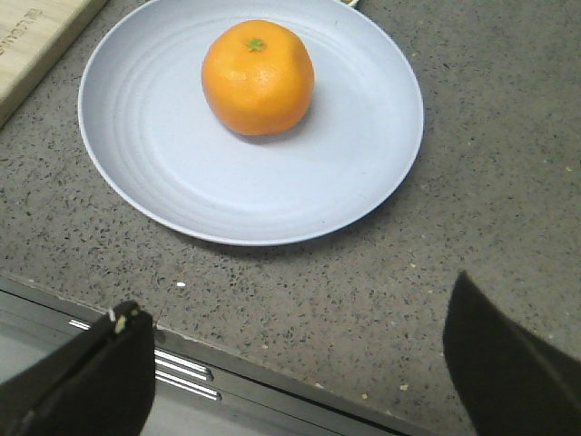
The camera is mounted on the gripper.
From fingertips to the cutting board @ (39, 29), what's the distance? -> 332 mm
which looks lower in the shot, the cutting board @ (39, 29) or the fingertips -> the fingertips
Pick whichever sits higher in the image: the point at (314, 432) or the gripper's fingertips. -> the gripper's fingertips
